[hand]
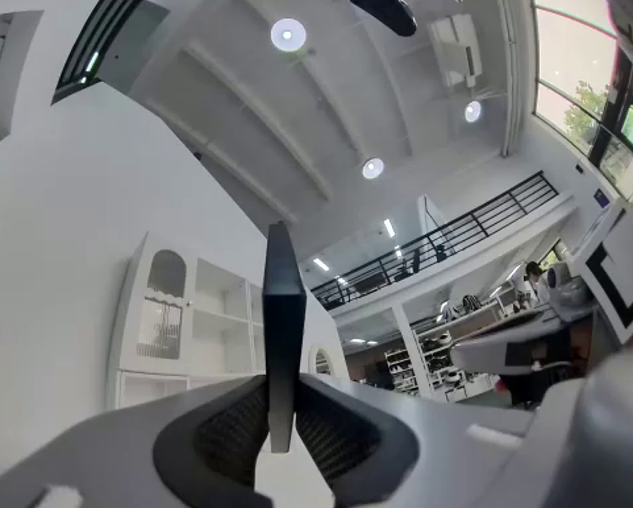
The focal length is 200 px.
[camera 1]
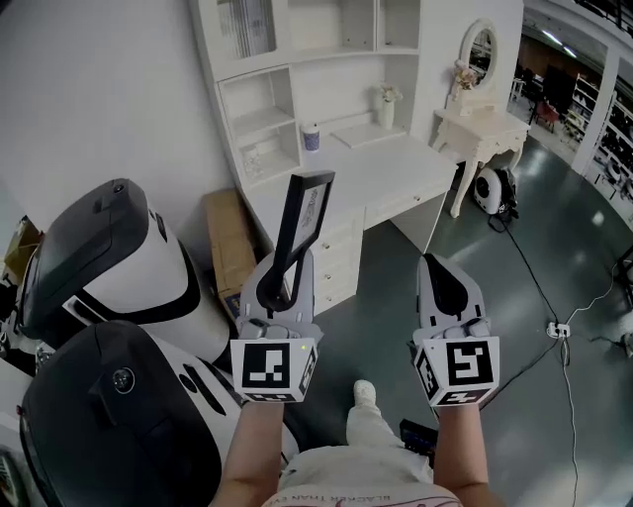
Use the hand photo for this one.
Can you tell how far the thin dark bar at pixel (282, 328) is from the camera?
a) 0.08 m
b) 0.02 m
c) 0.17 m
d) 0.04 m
a
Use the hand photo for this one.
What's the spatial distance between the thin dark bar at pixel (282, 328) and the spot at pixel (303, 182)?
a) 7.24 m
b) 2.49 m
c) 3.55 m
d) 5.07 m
d
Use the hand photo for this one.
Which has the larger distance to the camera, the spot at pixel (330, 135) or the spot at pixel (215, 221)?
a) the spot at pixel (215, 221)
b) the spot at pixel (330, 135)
b
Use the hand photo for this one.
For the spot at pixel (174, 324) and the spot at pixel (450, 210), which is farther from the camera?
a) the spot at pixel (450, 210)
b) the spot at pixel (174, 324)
a
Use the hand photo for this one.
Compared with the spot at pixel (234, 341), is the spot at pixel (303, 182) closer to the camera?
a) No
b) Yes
a
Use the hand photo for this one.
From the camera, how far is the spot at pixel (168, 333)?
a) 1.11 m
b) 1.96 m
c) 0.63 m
c
